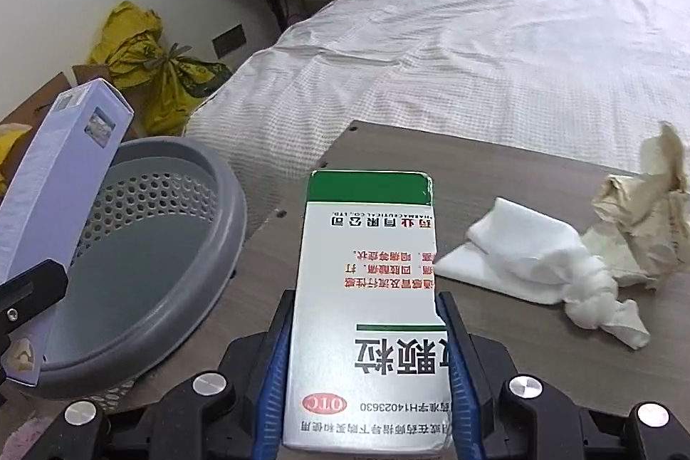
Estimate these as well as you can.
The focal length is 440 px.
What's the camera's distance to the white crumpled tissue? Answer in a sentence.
The distance from the camera to the white crumpled tissue is 212 mm.
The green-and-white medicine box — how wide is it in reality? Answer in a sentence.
For the green-and-white medicine box, the width is 34 mm.
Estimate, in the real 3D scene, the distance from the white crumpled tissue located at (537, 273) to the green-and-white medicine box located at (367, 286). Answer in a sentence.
The vector from the white crumpled tissue to the green-and-white medicine box has a length of 139 mm.
